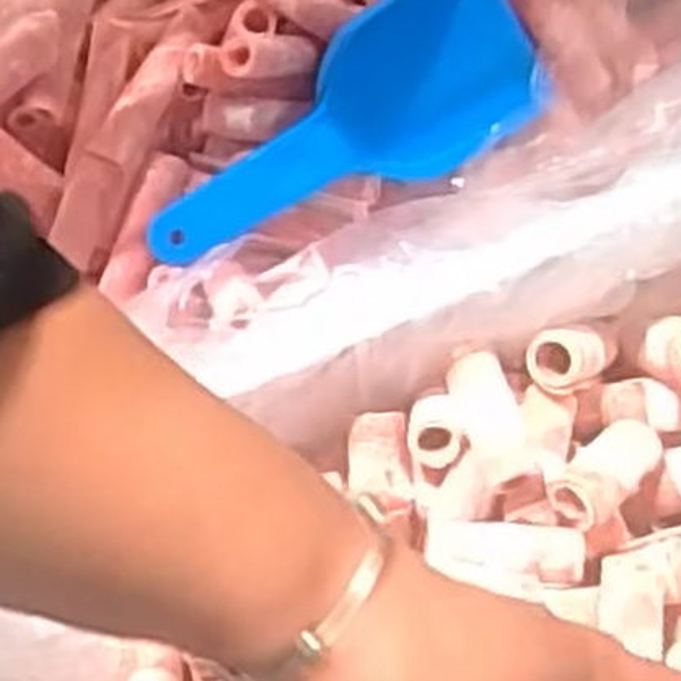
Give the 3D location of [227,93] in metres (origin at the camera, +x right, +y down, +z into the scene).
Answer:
(-0.058, -0.126, 0.641)

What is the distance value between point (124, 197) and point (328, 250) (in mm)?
111

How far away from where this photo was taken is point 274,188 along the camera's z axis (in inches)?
24.38

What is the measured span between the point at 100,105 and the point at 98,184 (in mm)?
43

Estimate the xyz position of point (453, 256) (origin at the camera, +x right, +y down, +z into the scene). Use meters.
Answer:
(0.051, -0.039, 0.584)

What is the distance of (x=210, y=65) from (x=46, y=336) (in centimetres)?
35.6

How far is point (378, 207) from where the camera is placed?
63.6 cm

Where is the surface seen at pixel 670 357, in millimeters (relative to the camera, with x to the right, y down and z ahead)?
(156, 7, 617)

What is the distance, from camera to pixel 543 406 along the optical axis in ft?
2.00

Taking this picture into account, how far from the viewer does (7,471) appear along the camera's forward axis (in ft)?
0.98

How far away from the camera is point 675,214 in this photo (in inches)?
23.52

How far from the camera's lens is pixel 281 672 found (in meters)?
0.34

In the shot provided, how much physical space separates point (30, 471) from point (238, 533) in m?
0.06

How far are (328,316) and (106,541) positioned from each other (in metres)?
0.28

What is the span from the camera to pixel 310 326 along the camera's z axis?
22.97 inches

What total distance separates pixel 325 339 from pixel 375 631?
0.25m

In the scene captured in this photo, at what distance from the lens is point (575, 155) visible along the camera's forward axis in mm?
631

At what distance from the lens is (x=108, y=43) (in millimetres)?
627
